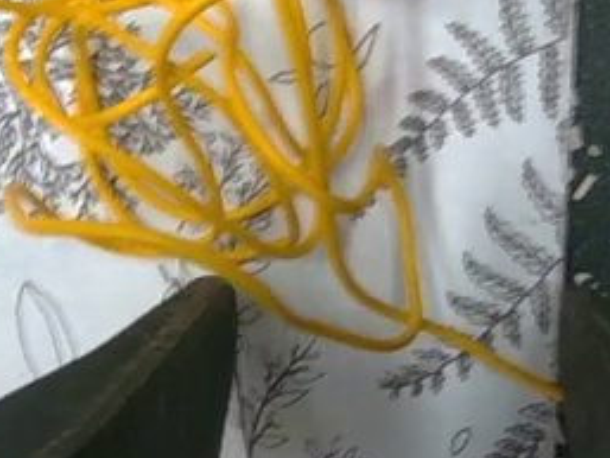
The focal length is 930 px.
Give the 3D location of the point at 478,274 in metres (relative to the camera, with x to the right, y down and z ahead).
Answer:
(0.028, 0.007, 0.148)

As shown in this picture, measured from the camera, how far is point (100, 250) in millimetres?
156

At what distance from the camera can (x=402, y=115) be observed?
146 mm

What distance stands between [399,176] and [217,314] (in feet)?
0.12

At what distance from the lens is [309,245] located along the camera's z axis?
0.15 metres

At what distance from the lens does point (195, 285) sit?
0.470ft

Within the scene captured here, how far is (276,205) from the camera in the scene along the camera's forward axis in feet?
0.49

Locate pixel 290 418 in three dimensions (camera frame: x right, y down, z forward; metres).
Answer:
(-0.002, 0.031, 0.156)

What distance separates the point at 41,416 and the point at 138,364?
0.02 meters

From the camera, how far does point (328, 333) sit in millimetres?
153

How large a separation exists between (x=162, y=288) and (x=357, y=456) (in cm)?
4.2

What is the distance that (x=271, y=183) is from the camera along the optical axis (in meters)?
0.15

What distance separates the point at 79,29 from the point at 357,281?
0.195ft

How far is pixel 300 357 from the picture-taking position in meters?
0.15

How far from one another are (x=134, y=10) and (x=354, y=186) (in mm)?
45

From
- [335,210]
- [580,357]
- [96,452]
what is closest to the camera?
[96,452]

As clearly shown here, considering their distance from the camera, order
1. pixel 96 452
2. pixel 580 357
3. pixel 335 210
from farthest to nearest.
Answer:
1. pixel 335 210
2. pixel 580 357
3. pixel 96 452

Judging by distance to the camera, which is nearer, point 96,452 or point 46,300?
point 96,452

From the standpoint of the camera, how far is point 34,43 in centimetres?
15.2

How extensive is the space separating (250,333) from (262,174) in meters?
0.03

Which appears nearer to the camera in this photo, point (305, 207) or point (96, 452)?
point (96, 452)

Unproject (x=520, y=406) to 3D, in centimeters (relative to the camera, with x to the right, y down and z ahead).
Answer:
(3.5, 2.9, 15.1)
